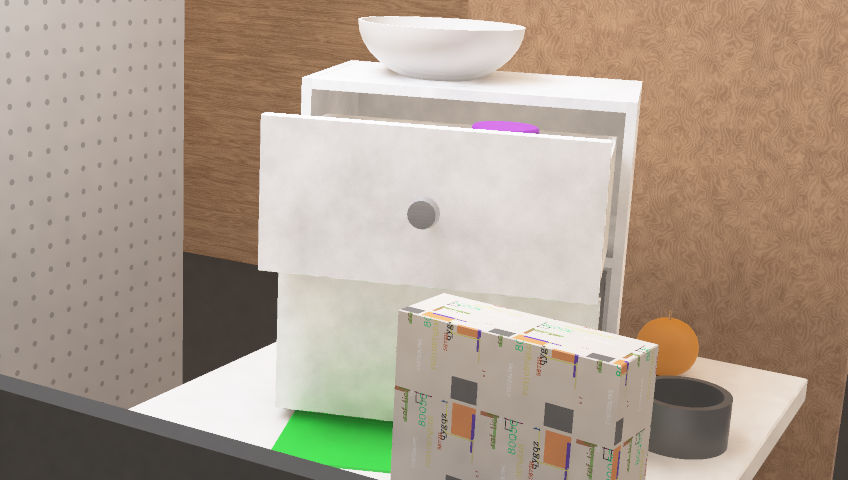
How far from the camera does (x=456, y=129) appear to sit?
40.10 inches

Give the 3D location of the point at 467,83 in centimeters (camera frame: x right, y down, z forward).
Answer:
(4.4, -15.7, 123.8)

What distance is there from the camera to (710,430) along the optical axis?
3.707 feet

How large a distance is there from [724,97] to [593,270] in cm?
64.2

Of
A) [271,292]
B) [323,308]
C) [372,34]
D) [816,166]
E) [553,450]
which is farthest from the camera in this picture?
[271,292]

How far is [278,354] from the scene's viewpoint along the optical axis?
116.1 cm

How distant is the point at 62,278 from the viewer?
61.21 inches

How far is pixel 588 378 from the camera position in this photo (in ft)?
2.593

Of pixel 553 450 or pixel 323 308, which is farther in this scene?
pixel 323 308

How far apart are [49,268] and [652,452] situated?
79.6 cm

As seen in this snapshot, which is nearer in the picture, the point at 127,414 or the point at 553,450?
the point at 127,414

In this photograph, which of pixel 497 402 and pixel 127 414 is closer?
pixel 127 414

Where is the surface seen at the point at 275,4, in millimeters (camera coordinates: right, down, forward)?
(-476, -755, 3958)

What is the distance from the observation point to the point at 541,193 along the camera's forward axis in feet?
3.334

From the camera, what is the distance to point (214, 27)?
4075mm

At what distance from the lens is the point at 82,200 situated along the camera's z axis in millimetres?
1565

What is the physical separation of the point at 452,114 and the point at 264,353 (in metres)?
0.339

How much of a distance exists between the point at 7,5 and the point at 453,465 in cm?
84.8

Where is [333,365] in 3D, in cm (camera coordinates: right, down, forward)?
(-8.4, 11.7, 115.3)

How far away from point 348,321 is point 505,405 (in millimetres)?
335

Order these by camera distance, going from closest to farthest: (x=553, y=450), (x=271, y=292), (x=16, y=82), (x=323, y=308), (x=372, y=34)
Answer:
1. (x=553, y=450)
2. (x=323, y=308)
3. (x=372, y=34)
4. (x=16, y=82)
5. (x=271, y=292)

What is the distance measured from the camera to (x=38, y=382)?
60.85 inches

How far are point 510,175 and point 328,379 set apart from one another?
0.281 meters
